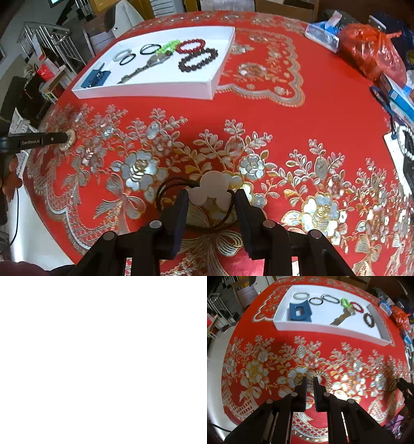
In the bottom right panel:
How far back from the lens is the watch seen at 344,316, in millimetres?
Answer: 186 millimetres.
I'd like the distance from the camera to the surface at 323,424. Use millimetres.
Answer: 118 millimetres.
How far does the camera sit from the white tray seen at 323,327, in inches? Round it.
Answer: 6 inches.
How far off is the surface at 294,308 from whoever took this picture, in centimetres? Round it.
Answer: 15 centimetres.
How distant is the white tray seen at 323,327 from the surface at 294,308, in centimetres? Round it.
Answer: 8 centimetres.
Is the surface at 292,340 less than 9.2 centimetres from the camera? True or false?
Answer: False.
